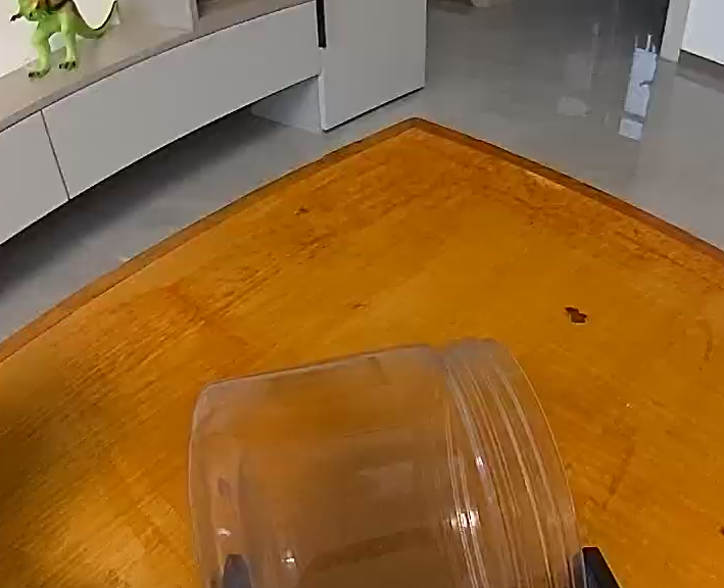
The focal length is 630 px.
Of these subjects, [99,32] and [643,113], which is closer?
[99,32]

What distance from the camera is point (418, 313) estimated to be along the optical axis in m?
0.323

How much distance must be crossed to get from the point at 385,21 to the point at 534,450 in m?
1.516

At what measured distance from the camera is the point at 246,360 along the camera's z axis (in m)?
0.304

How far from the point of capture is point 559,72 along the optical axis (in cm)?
188.7

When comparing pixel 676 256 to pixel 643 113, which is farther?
pixel 643 113

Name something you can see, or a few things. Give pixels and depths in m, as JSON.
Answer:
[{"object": "green toy dinosaur", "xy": [51, 18], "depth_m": 0.953}]

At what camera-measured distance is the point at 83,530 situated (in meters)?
0.233

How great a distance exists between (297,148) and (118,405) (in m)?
1.188

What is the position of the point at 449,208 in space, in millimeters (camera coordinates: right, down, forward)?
(56, -56, 402)

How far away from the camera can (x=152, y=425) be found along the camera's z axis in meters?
0.276

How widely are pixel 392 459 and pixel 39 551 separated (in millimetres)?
197

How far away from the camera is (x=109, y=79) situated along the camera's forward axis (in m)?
0.987

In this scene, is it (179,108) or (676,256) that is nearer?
(676,256)

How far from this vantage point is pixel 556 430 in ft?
0.860

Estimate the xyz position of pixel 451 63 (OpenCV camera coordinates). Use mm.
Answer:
(273, -751, 1909)

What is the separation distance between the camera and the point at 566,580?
99 mm

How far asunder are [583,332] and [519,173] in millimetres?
169
